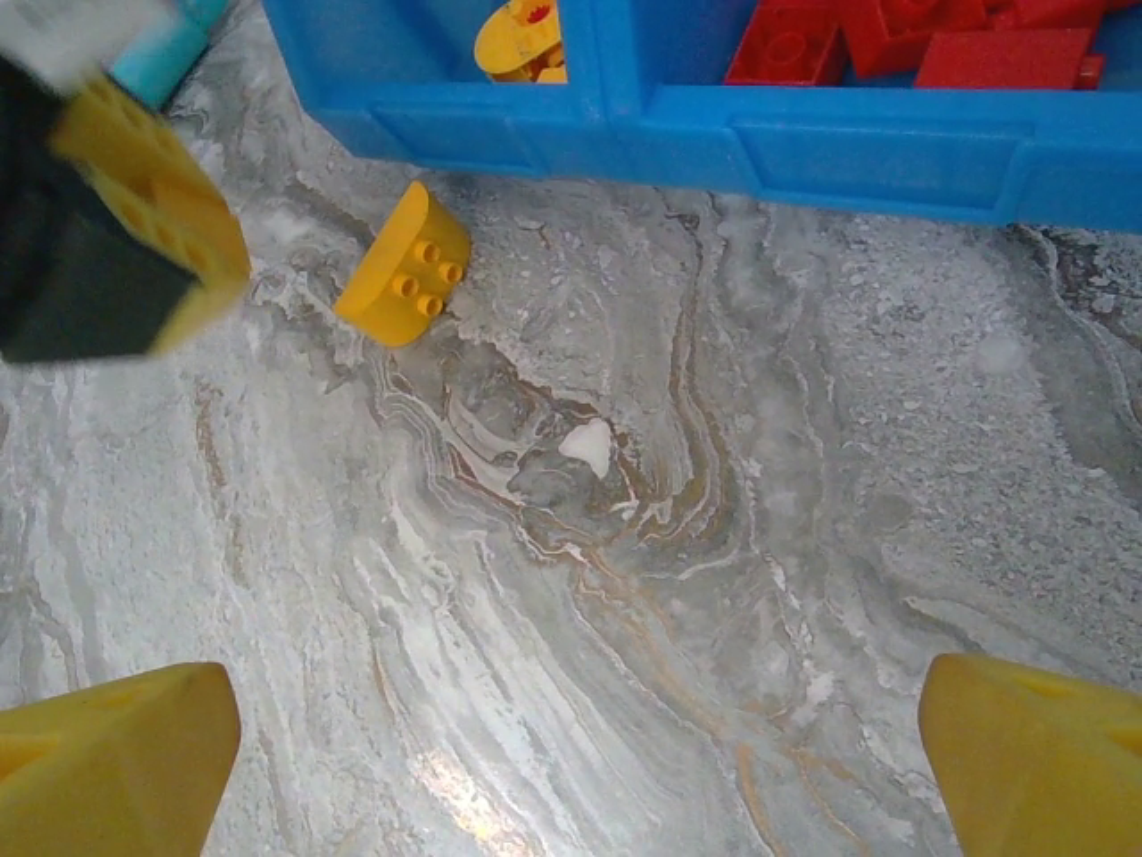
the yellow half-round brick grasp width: 1.5 inches
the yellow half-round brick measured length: 2.4 inches
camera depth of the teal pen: 17.9 inches
